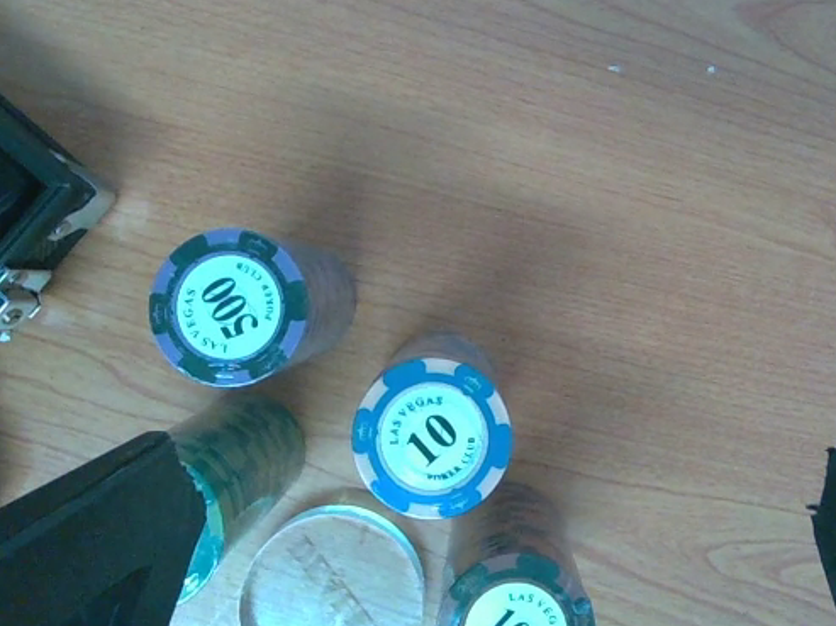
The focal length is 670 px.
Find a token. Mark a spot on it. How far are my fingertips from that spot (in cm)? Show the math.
Where the fingertips would meet: at (503, 468), depth ≈ 9.5 cm
Token: at (245, 302), depth ≈ 16.7 cm
Forward = object depth - fingertip depth = 16.7 - 9.5 = 7.2 cm
Right of the fingertips ≈ -6.4 cm
Down from the fingertips ≈ -1.6 cm
Distance = sqrt(forward^2 + right^2 + down^2) = sqrt(7.2^2 + (-6.4)^2 + (-1.6)^2) = 9.8 cm
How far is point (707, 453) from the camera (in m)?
0.234
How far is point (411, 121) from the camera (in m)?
0.240
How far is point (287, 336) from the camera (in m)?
0.167
